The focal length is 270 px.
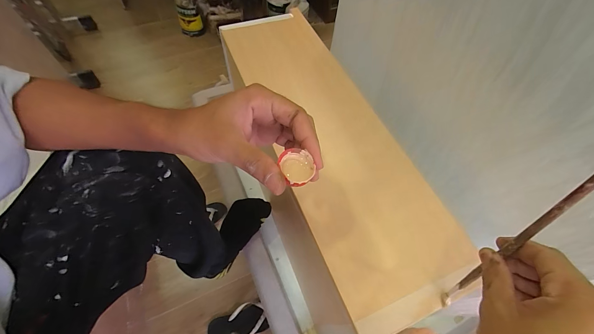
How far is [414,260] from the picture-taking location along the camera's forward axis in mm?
326

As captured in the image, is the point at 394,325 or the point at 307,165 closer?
the point at 307,165

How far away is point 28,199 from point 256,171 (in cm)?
31.5

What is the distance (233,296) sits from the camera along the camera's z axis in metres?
0.944

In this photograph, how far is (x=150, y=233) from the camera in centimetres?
40.2

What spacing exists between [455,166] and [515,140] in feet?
0.305

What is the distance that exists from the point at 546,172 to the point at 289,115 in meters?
0.278

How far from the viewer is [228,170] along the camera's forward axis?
0.749 metres

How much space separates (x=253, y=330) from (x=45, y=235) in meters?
0.755

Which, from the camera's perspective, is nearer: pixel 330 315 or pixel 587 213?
pixel 587 213

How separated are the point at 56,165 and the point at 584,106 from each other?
21.41 inches

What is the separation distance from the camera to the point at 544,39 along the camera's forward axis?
24.8 cm

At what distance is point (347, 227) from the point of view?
348 millimetres

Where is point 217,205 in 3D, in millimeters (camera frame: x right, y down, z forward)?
(-339, 165, 1127)

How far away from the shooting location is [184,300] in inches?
37.46

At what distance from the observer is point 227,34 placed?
0.549 metres

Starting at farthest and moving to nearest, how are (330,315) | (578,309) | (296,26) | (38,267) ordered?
(330,315) → (296,26) → (38,267) → (578,309)

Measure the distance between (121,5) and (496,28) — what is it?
215.6 centimetres

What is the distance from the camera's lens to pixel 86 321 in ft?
1.220

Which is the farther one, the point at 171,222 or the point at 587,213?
the point at 171,222

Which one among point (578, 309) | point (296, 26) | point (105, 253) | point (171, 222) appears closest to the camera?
point (578, 309)

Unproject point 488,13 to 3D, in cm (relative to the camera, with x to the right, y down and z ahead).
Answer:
(20.9, -16.8, 28.9)

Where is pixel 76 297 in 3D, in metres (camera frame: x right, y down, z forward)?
(-0.287, 0.170, 0.346)
